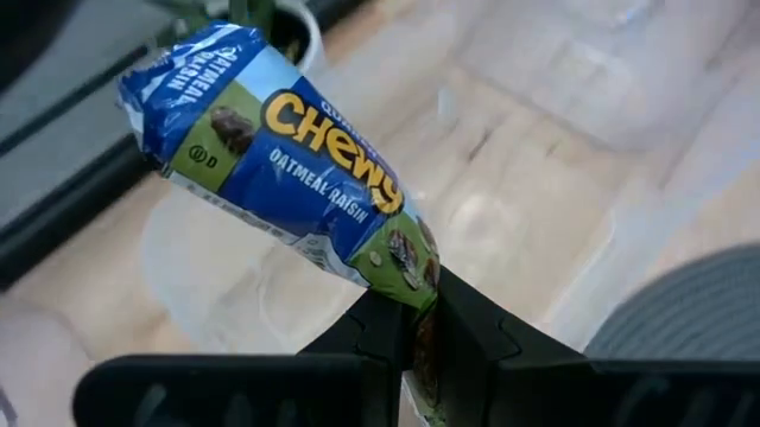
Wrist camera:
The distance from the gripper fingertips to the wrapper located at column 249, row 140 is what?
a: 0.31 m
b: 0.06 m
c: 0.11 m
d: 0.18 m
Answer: b
